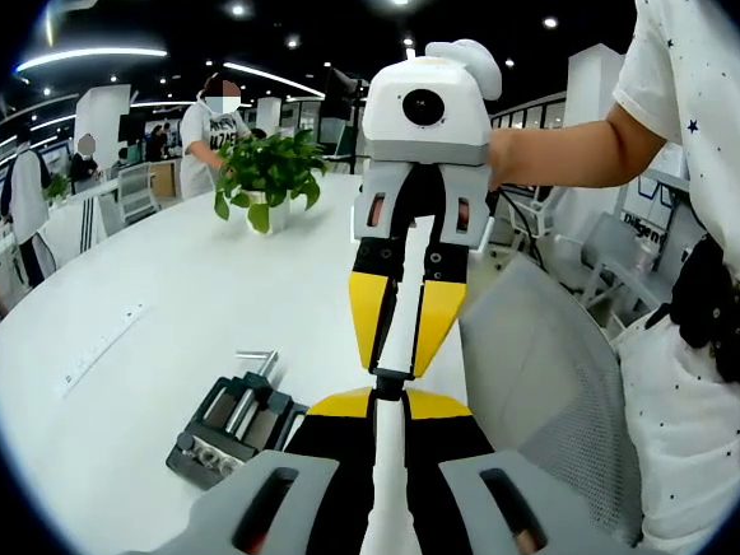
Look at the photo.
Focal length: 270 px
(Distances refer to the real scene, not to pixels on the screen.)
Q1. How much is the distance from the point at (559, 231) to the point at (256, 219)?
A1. 253.2 centimetres

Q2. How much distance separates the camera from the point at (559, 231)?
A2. 206.7 centimetres

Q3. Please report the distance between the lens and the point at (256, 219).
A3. 68.6 centimetres

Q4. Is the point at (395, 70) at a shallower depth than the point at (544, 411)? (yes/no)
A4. Yes

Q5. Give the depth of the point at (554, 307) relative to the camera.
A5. 29.3 centimetres

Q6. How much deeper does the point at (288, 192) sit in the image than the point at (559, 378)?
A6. 51.7 centimetres

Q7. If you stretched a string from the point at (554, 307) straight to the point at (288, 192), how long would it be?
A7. 73.1 centimetres

